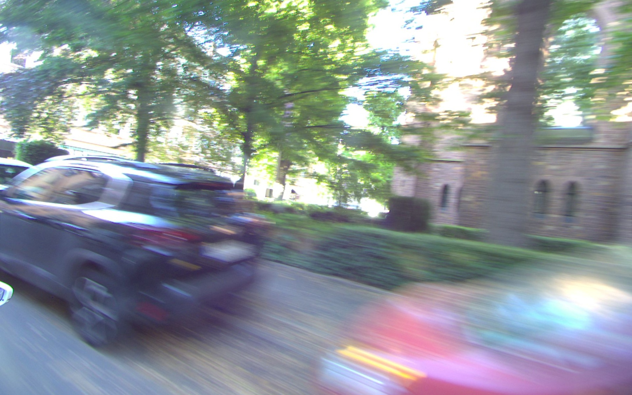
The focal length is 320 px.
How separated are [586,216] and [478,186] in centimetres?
435

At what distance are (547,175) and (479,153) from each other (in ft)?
9.73

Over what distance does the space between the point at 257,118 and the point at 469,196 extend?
1304 cm

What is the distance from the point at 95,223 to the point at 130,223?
385mm

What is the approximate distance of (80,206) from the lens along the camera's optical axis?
3.29 metres

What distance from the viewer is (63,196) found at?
3.52 m

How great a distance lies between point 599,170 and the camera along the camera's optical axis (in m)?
13.6

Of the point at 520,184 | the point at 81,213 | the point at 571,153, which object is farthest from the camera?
the point at 571,153

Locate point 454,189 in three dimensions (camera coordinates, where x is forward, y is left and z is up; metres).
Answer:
(21.04, -8.85, 1.03)

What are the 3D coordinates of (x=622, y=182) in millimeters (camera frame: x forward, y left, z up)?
(13221, -12438, 928)

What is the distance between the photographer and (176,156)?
19422 millimetres

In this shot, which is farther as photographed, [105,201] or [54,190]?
[54,190]

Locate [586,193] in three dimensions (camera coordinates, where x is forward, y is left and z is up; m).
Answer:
(13.79, -11.42, 0.54)

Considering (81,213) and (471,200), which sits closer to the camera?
(81,213)

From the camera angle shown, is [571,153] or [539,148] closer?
[539,148]

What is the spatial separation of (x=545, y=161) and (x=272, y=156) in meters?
20.0

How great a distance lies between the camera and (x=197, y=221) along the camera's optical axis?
2927 millimetres

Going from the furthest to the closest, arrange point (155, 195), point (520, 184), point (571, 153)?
point (571, 153) → point (520, 184) → point (155, 195)

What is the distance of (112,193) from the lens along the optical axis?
3028 millimetres

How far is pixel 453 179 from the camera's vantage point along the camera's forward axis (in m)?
21.1

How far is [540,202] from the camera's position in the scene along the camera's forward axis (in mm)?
14931

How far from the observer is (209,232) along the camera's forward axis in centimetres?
306

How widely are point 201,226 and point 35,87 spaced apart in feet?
34.4
